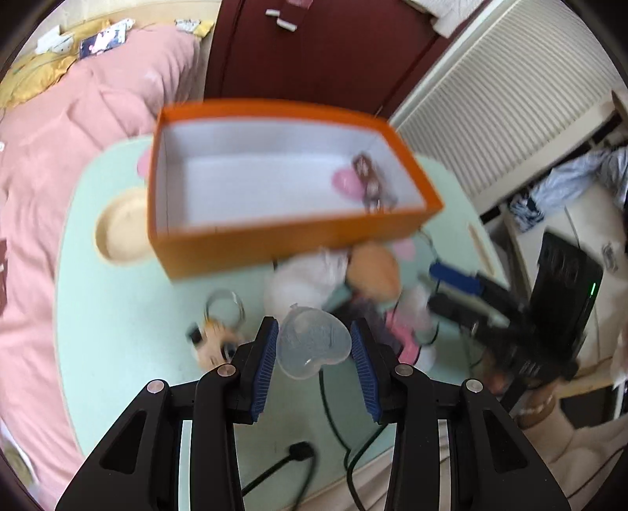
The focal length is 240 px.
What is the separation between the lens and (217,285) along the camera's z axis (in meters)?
0.162

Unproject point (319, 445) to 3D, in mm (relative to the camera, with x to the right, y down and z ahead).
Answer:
(6, 129, 136)

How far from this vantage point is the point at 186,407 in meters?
0.062

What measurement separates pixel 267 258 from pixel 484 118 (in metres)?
0.827

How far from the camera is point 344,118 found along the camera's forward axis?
0.201m

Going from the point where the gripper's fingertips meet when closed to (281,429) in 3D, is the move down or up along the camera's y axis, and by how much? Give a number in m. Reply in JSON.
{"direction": "down", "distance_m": 0.077}

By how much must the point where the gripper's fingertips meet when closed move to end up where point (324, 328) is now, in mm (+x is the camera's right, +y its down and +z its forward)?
(7, 4, 8)

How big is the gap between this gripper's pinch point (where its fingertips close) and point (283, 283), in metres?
0.049

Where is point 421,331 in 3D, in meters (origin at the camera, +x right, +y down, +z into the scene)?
(0.101, 0.062, 0.201)

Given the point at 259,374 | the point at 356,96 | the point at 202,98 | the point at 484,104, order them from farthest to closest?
the point at 356,96 → the point at 202,98 → the point at 484,104 → the point at 259,374

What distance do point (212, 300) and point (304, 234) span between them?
0.078 metres

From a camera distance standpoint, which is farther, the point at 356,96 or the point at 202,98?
the point at 356,96

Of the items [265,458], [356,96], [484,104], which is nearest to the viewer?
[265,458]

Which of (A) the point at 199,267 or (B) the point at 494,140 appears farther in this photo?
(B) the point at 494,140

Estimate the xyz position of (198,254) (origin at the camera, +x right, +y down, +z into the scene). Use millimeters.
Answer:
(-64, -5, 126)

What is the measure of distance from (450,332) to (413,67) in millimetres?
971

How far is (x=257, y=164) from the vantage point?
216 millimetres

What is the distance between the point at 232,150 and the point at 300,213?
0.285 feet

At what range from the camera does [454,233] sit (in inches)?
11.60

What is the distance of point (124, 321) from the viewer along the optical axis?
0.417 feet

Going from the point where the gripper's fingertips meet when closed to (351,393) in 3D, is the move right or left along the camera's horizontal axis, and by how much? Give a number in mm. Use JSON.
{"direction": "right", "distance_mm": 30}

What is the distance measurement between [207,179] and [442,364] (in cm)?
28.1

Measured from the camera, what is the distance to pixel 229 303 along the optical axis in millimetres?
160

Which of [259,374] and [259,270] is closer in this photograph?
[259,374]

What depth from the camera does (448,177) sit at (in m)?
0.366

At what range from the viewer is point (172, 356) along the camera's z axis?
13.1 centimetres

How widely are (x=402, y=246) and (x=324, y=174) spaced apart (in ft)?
0.361
